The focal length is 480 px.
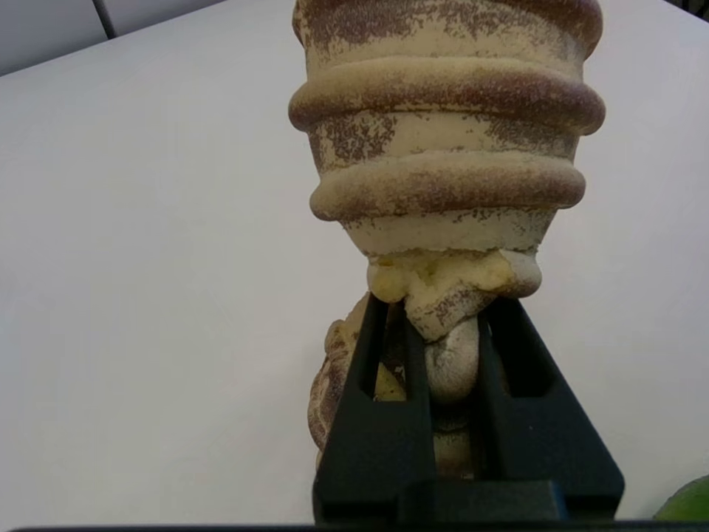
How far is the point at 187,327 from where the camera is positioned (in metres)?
0.20

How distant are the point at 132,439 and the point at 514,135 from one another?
0.539 feet

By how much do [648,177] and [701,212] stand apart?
0.03 metres

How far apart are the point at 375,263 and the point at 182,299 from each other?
0.14m

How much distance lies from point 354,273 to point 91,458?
0.12m

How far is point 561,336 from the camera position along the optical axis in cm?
19.9

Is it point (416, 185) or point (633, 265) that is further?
point (633, 265)

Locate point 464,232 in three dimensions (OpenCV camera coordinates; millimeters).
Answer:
(20, -6, 84)

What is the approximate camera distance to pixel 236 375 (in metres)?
0.19

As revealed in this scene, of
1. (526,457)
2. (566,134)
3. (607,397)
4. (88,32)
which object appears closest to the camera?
(526,457)

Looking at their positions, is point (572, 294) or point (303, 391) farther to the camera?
point (572, 294)

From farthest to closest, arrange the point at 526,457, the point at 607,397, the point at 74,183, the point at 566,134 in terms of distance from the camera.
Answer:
the point at 74,183
the point at 607,397
the point at 566,134
the point at 526,457

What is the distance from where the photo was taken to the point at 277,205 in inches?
9.35

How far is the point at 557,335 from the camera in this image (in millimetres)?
199

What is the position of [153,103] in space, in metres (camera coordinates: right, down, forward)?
(-0.111, -0.091, 0.278)

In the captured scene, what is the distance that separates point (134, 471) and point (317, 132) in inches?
5.48

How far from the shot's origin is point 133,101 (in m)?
0.28

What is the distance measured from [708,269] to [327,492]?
241 millimetres

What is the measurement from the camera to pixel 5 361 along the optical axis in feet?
0.63

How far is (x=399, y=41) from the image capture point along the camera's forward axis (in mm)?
81

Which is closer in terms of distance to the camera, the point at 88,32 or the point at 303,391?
the point at 303,391

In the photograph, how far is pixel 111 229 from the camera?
228mm

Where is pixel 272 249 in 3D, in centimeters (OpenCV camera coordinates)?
(-3.7, -0.7, 22.3)
